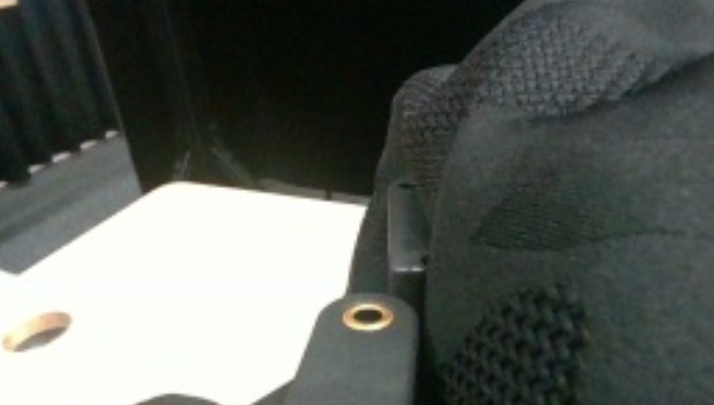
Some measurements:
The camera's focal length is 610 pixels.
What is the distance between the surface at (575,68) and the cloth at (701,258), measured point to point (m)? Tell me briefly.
About 0.030 m apart.
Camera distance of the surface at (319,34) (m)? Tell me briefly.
1.054 m from the camera.
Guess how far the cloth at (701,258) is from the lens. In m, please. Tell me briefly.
Approximately 0.054 m.
